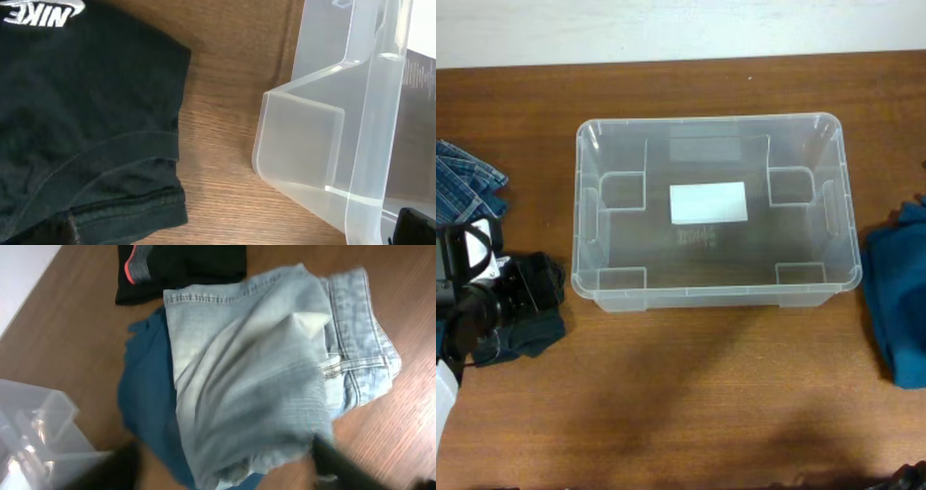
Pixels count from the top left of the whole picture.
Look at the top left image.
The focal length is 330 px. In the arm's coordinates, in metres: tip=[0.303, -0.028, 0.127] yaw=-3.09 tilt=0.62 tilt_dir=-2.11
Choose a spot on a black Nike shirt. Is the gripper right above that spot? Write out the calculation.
Black Nike shirt: at (27, 111)
Going straight down, the gripper lands at: (167, 173)
Offset right in the image ≈ -0.074 m
Offset up in the image ≈ 0.037 m
Image right, in the arm's axes = (cos(yaw), sin(yaw)) = (cos(-3.09), sin(-3.09)) = (-0.999, -0.052)
Image up, in the arm's axes = (-sin(yaw), cos(yaw)) = (0.052, -0.999)
Move = offset right × image right + offset up × image up = -0.074 × (-0.999, -0.052) + 0.037 × (0.052, -0.999) = (0.076, -0.033) m
Goal = tip + move = (0.303, -0.028) + (0.076, -0.033) = (0.379, -0.061) m
Length of the move = √(0.076² + (-0.033)²) = 0.083 m
Lined up (within 0.02 m)? 0.083 ≥ 0.02, so no
